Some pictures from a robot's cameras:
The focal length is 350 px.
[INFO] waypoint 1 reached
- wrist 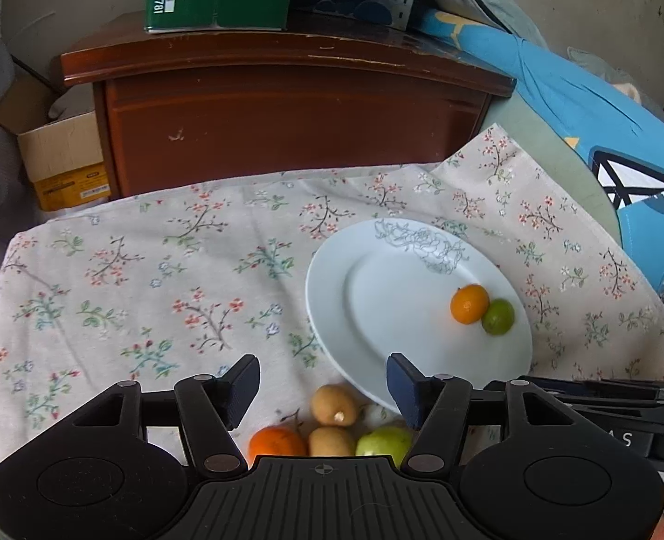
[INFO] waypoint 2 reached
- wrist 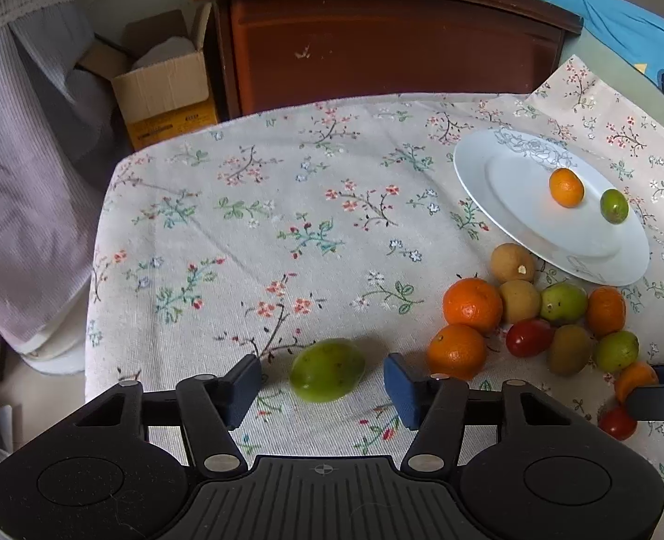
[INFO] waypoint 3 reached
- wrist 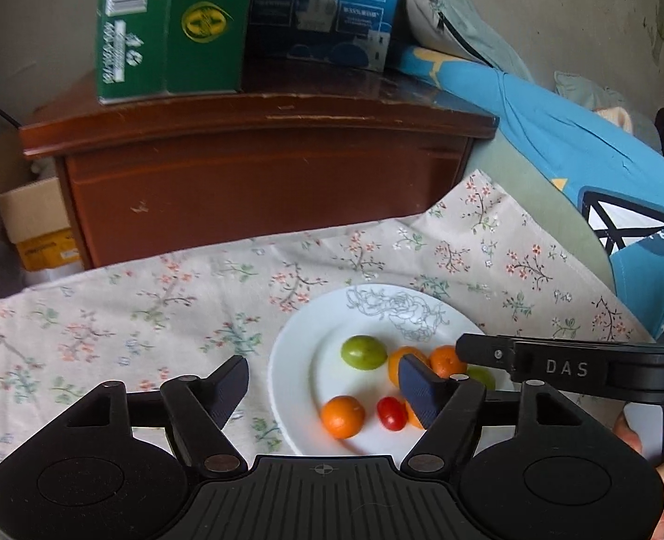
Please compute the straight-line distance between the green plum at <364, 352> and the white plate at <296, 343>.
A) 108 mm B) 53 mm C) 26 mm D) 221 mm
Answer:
B
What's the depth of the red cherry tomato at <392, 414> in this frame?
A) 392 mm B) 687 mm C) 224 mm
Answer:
C
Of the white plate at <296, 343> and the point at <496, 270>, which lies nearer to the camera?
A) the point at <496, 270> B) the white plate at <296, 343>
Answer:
B
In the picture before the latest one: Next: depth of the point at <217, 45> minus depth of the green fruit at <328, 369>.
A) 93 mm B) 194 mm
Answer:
B
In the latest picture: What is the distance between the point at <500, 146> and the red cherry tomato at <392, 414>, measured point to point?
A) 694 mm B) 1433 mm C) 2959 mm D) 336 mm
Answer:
D
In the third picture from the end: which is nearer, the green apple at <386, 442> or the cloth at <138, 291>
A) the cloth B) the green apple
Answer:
B
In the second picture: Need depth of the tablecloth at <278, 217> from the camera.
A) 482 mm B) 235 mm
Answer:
B
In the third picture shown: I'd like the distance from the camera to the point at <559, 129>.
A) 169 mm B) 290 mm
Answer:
B
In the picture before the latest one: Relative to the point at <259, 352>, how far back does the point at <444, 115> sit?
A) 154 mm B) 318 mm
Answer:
A
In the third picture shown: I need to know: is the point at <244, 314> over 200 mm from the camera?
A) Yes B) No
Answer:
A
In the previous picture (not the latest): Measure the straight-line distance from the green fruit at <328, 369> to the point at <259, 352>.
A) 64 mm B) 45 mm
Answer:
B
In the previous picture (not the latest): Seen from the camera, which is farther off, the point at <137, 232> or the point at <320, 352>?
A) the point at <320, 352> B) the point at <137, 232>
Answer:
B
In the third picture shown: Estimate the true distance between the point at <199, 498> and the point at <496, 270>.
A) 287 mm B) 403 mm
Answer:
B
